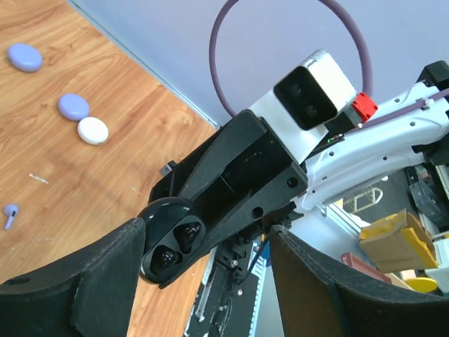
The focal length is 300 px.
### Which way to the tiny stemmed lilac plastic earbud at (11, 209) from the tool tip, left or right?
left

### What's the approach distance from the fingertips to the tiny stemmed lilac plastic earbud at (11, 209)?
133 millimeters

